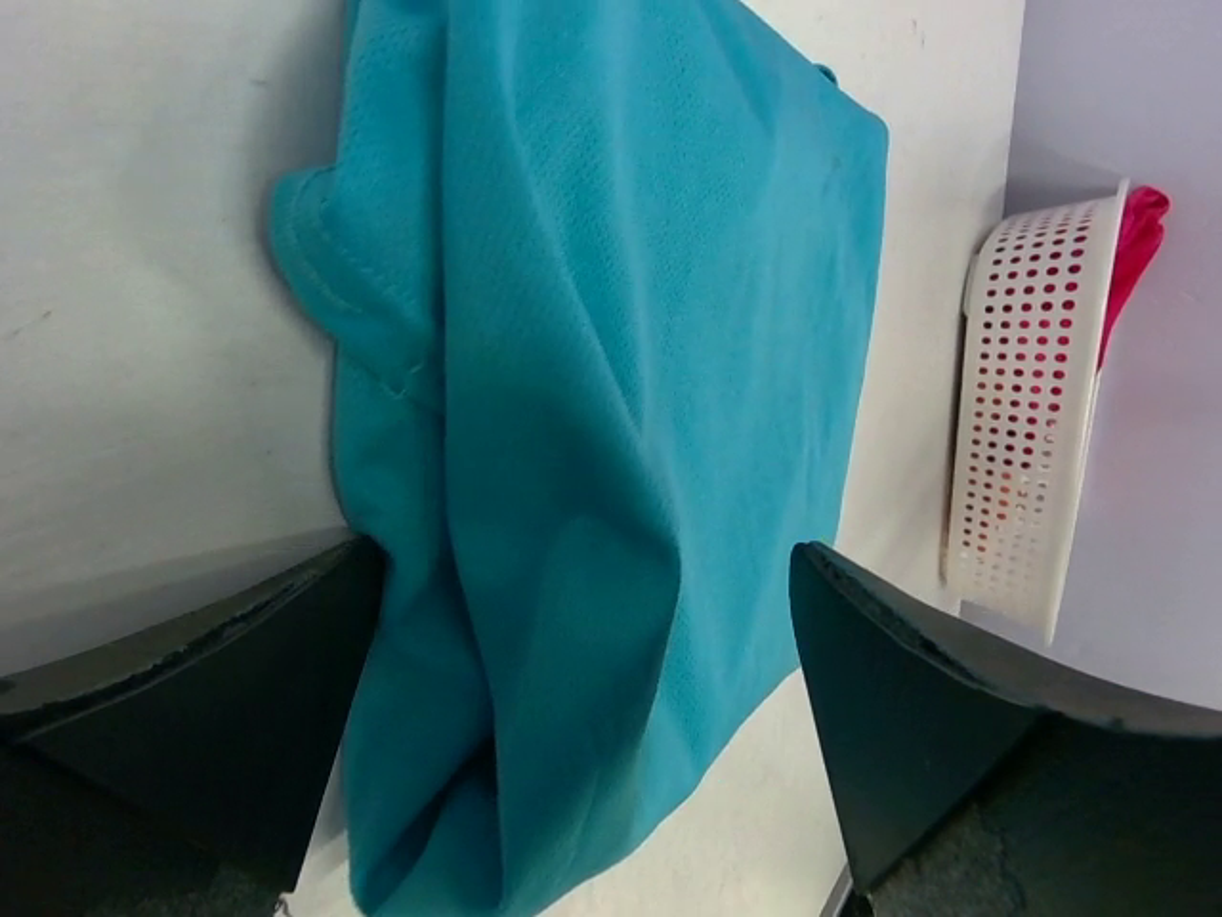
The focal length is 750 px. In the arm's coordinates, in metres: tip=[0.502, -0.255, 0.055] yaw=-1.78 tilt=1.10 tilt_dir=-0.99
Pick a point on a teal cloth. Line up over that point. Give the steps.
Teal cloth: at (583, 247)
Spot straight below the gripper: (581, 553)
Gap right in the image ≈ -0.004 m
Gap up in the image ≈ 0.057 m
Image right, in the arm's axes = (cos(yaw), sin(yaw)) = (cos(-1.78), sin(-1.78)) = (-0.208, -0.978)
Image up, in the arm's axes = (-sin(yaw), cos(yaw)) = (0.978, -0.208)
Move = gap right · image right + gap up · image up = -0.004 · (-0.208, -0.978) + 0.057 · (0.978, -0.208) = (0.057, -0.008) m
Goal = tip + move = (0.502, -0.255) + (0.057, -0.008) = (0.559, -0.263) m
Distance to move = √(0.057² + (-0.008)²) = 0.058 m
Already lined up (within 0.02 m)? 0.058 ≥ 0.02, so no
